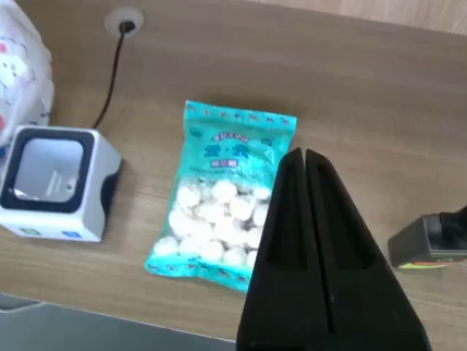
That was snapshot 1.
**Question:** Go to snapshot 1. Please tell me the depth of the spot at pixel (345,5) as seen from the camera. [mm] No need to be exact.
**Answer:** 516 millimetres

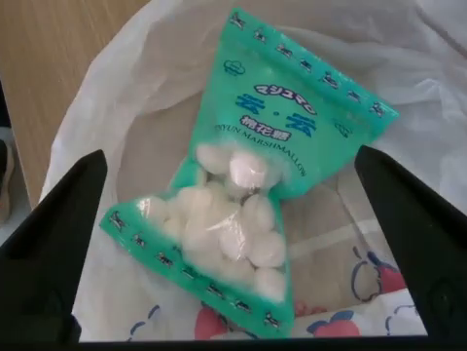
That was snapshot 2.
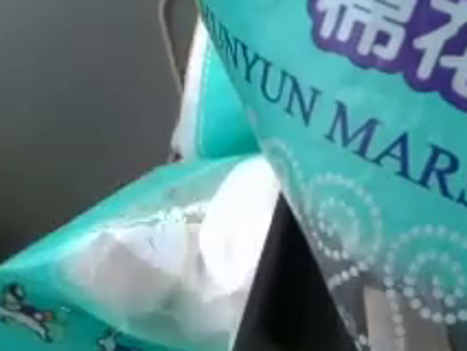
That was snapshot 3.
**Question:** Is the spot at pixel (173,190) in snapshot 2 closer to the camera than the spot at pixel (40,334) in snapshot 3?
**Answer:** No

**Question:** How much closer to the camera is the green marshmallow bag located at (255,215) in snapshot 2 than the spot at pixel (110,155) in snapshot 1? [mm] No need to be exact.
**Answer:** 224 millimetres

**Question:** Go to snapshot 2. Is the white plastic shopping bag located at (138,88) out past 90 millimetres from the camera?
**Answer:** Yes

